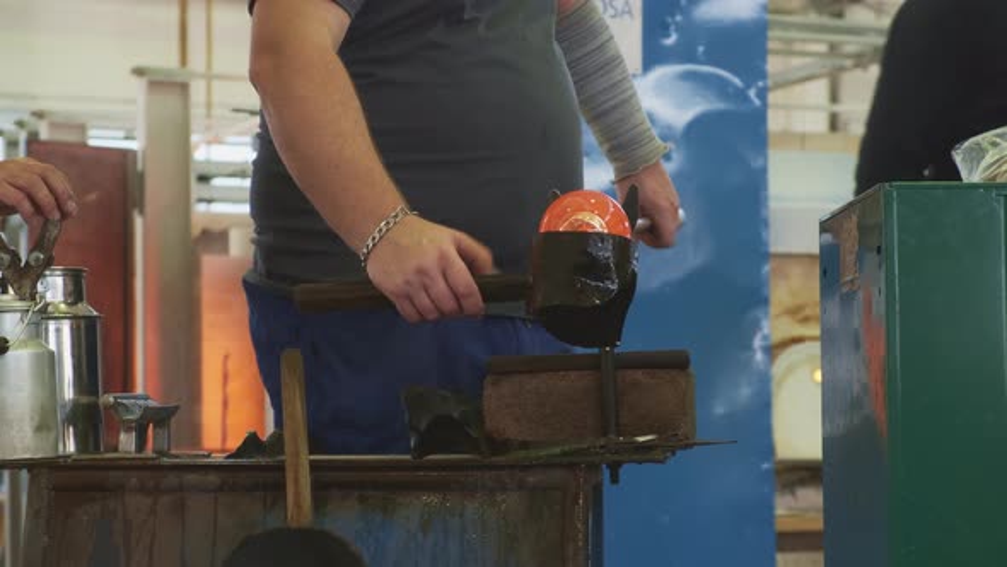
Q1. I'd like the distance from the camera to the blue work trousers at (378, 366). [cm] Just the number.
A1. 233.3

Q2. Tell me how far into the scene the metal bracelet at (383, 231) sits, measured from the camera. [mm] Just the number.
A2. 2137

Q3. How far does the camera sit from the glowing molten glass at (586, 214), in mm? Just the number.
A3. 1994

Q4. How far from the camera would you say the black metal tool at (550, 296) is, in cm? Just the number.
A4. 200.6

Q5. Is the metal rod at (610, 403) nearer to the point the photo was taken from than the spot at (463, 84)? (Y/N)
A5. Y

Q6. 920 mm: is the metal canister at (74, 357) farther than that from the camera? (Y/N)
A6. Y

